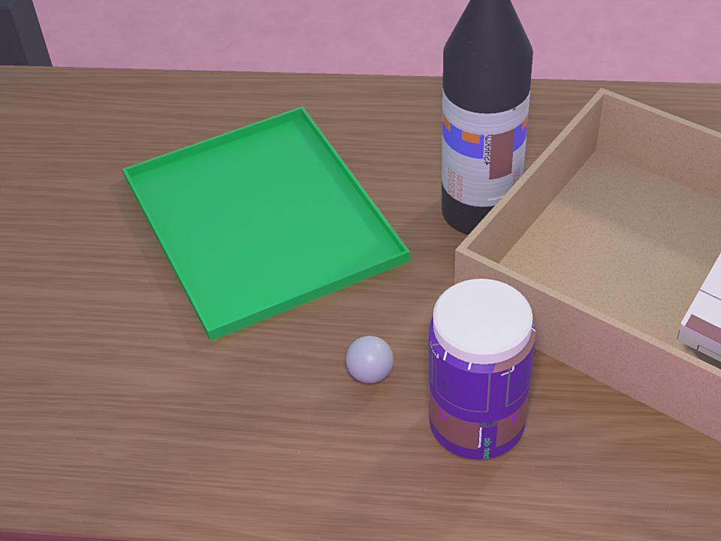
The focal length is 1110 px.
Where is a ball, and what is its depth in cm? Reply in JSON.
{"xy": [369, 359], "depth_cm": 91.8}
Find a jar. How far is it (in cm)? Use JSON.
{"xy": [480, 367], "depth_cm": 80.1}
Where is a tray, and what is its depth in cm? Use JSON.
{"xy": [262, 221], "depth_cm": 107.9}
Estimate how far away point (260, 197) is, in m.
1.102
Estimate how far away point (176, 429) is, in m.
0.923
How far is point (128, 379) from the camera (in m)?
0.961
